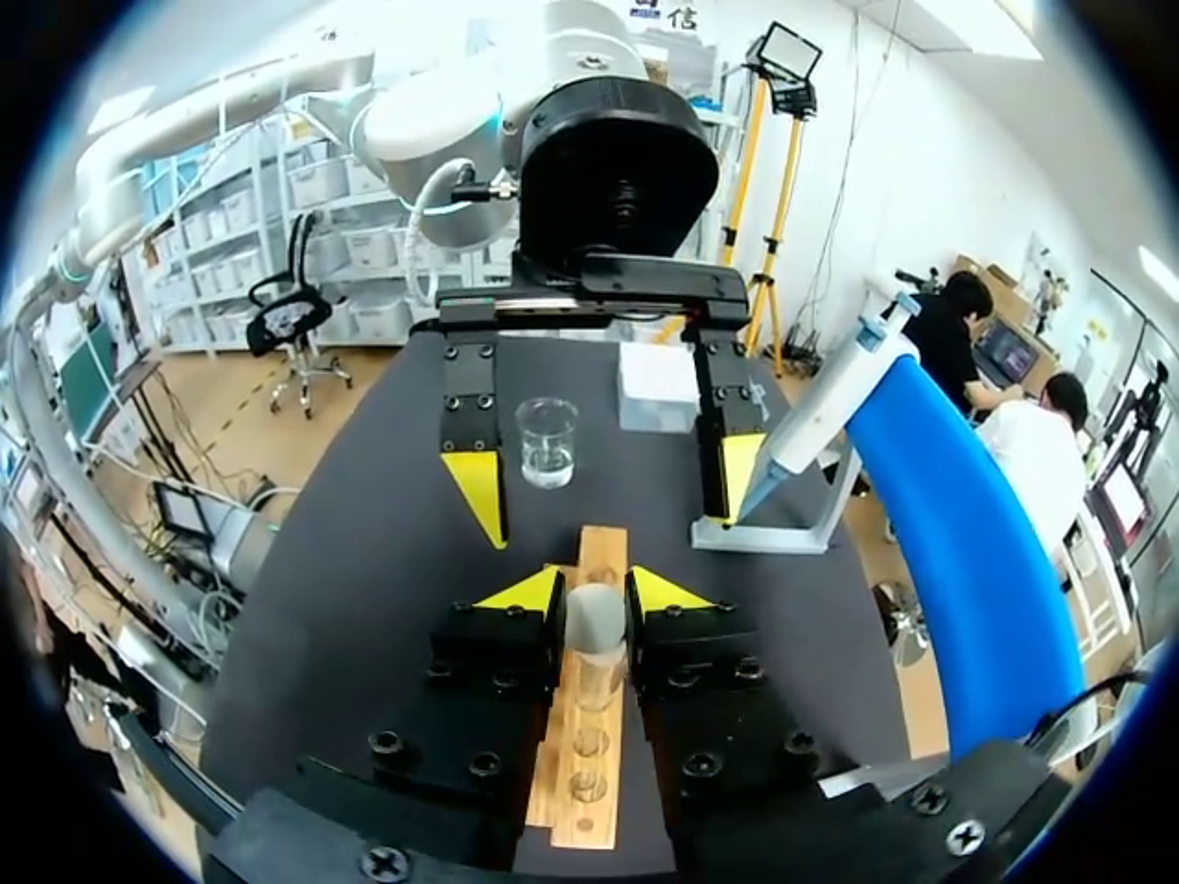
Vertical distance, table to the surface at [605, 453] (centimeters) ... 0
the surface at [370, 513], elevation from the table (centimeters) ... 0
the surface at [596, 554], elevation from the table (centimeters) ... 8
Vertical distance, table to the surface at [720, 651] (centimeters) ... 26
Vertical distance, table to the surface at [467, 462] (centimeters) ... 24
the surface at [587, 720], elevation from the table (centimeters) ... 9
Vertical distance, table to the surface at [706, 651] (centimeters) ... 26
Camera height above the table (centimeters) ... 34
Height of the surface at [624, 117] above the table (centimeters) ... 35
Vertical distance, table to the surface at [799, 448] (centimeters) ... 18
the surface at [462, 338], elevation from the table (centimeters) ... 27
